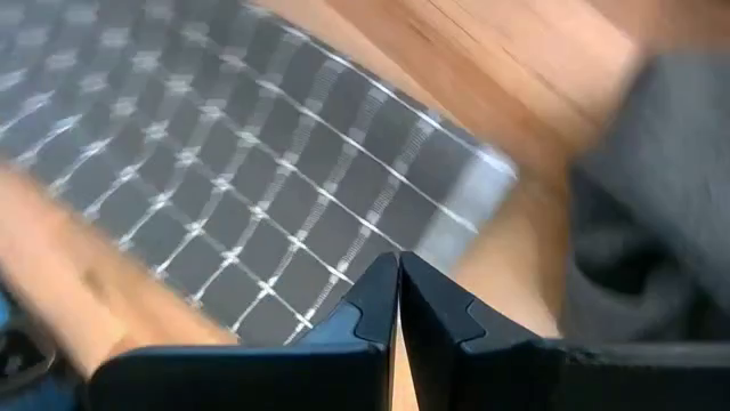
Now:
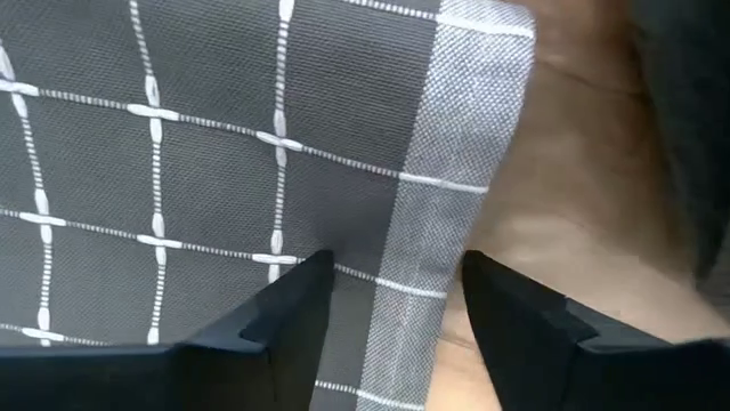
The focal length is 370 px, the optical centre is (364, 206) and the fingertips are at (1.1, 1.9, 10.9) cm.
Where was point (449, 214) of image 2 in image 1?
[455, 234]
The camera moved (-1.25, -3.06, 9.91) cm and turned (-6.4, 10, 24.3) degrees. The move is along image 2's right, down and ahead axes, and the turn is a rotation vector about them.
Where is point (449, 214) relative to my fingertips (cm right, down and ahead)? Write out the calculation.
Same point in image 1: (455, 234)
Lens distortion: small
Corrected for the turn = (455, 234) rotated by (6.4, -10, -24.3) degrees = (385, 168)
Shift in x = 385 - 449 = -64 px
Pixels from centre = 385 - 364 = 21 px
Depth = (focal length * move right - pixels from centre * move ahead) / shift = (370 * (-1.25) - 21 * 9.91) / (-64) = (-462.5 - 208.11) / (-64) = -670.61 / (-64) = 10.5 cm
Right of the camera = (x - centre x) * depth / focal length = (449 - 364) * 10.5 / 370 = 2.4 cm
Down from the camera = (y - centre y) * depth / focal length = (214 - 206) * 10.5 / 370 = 0.2 cm
Offset = (right, down, depth) - fingertips = (2.4, 0.2, 10.5) - (1.1, 1.9, 10.9) = (1.3, -1.7, -0.4) cm
Would closing now pinch that exact spot? maybe
